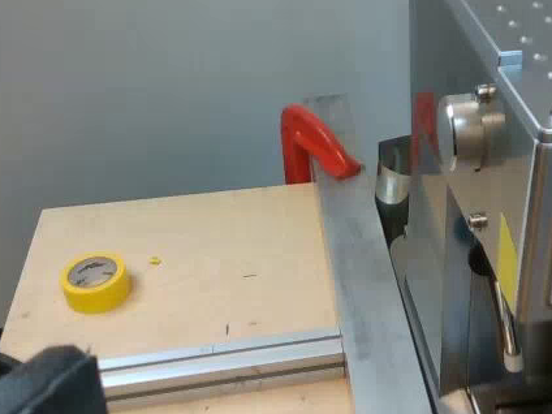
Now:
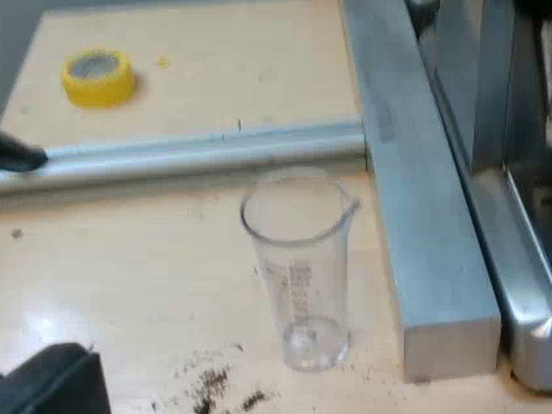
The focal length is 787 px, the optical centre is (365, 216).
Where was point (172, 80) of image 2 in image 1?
[164, 280]
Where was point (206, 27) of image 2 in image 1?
[195, 224]
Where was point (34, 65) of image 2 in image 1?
[34, 266]
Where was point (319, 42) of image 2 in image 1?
[299, 239]
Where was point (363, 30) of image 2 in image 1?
[340, 238]
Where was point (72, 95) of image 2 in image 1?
[70, 299]
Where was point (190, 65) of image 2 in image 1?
[181, 265]
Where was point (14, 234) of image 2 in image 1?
out of view
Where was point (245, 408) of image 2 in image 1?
out of view
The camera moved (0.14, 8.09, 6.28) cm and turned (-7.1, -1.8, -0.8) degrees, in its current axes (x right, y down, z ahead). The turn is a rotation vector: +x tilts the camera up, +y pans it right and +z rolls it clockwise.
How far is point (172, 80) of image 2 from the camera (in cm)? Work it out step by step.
Same point in image 1: (164, 280)
Lens distortion: small
With the camera's turn undone = (164, 280) rotated by (7.1, 1.8, 0.8) degrees = (190, 180)
Disparity in y = 180 - 80 = 100 px
Pixels from centre = 180 - 216 = -36 px
Depth = (focal length * move down - pixels from centre * move ahead) / disparity = (787 * 8.09 - (-36) * 6.28) / 100 = (6366.83 - (-226.08)) / 100 = 6592.91 / 100 = 65.9 cm
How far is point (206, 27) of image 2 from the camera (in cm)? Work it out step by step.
Same point in image 1: (195, 224)
Lens distortion: small
With the camera's turn undone = (195, 224) rotated by (7.1, 1.8, 0.8) degrees = (220, 124)
Disparity in y = 124 - 27 = 97 px
Pixels from centre = 124 - 216 = -92 px
Depth = (focal length * move down - pixels from centre * move ahead) / disparity = (787 * 8.09 - (-92) * 6.28) / 97 = (6366.83 - (-577.76)) / 97 = 6944.59 / 97 = 71.6 cm
